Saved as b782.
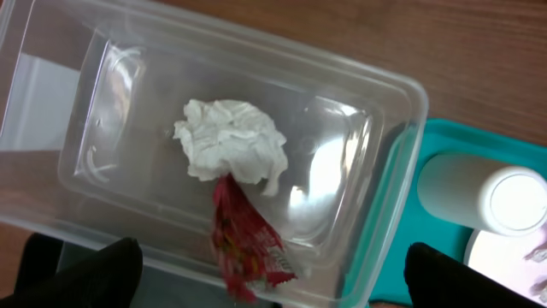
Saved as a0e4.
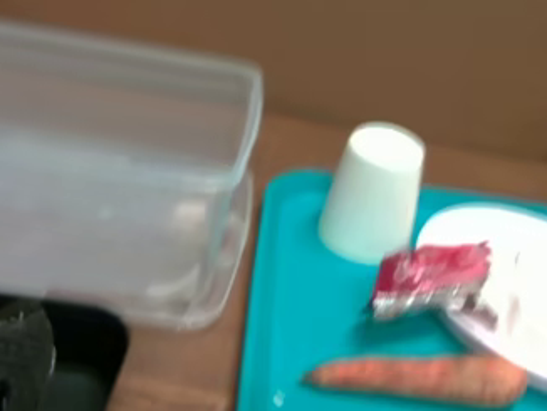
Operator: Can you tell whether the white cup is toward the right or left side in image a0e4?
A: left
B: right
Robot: B
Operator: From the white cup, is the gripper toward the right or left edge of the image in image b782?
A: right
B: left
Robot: B
